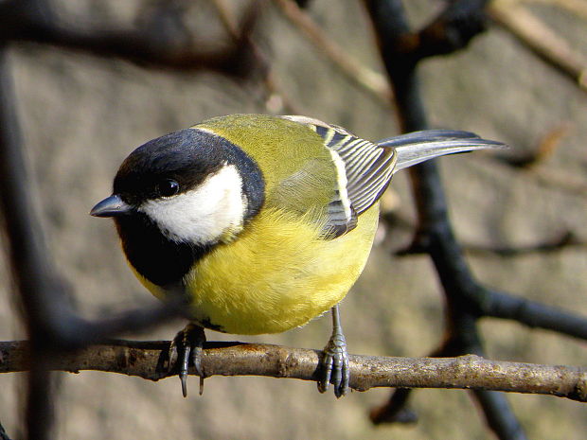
I'm about to grab the bird @ x=260, y=222. How wide is it? Roughly is fine. Don't use digits. Seven centimetres.
For this image, determine the depth of the bird @ x=260, y=222. Roughly is fine. Don't use digits. Twenty-seven centimetres.
